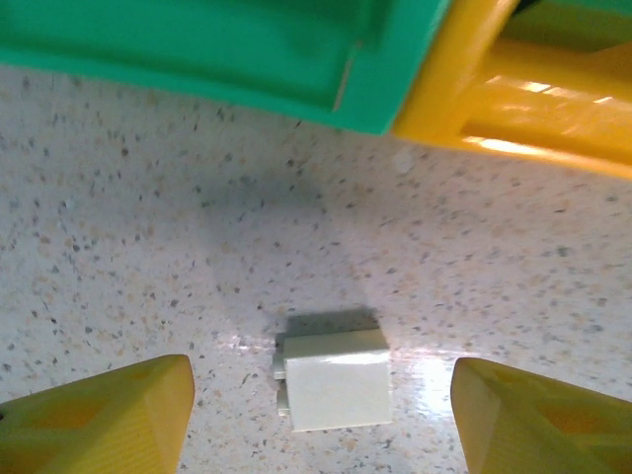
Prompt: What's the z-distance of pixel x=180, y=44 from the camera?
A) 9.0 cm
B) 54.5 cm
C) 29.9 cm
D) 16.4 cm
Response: A) 9.0 cm

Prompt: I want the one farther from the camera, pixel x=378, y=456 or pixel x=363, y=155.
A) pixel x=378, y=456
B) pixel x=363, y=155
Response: A) pixel x=378, y=456

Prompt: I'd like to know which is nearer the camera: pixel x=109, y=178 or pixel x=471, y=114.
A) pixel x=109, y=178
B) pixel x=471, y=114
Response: B) pixel x=471, y=114

